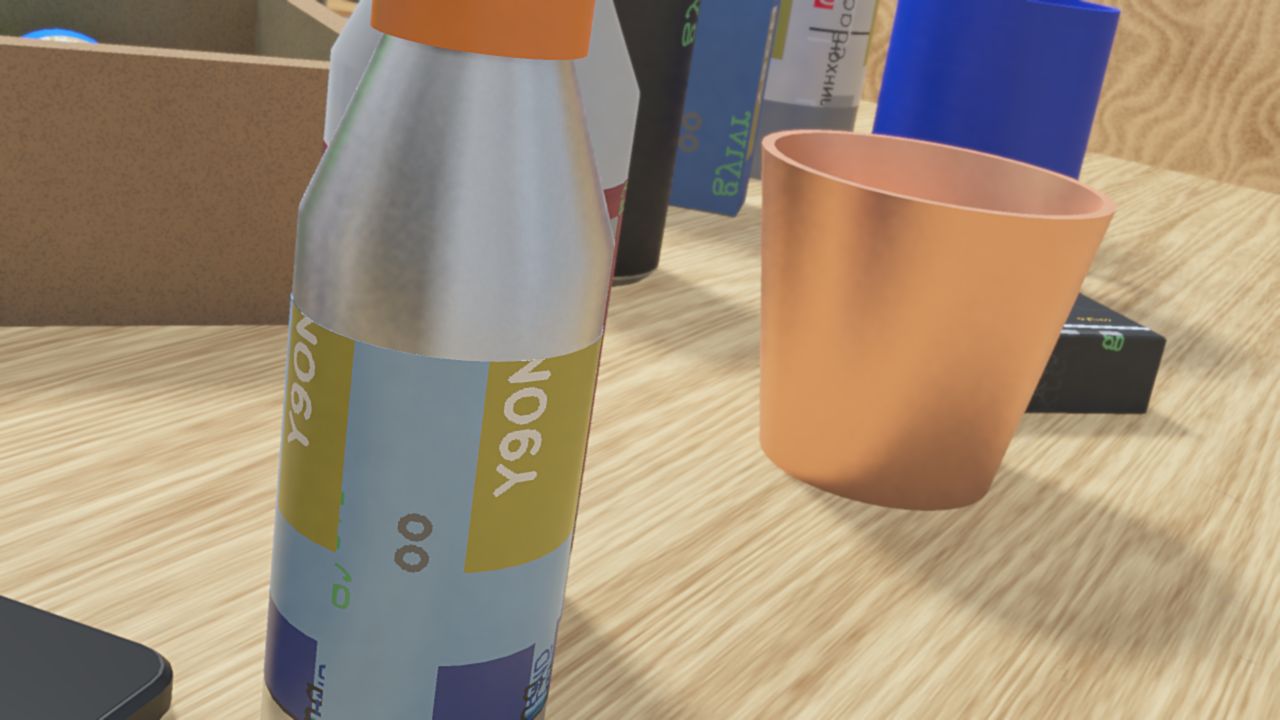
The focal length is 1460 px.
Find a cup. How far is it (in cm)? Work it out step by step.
Location: (909, 309)
Opposite edges: (761, 295), (1050, 353)
Size in the image = √((1050 - 761)² + (353 - 295)²) = 295 px
Real size ≈ 7.2 cm
Depth = focal length · real size / size in the image = 1460 · 7.2 / 295 = 35.6 cm
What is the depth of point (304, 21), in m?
0.506
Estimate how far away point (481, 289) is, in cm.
18.9
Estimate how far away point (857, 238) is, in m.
0.335
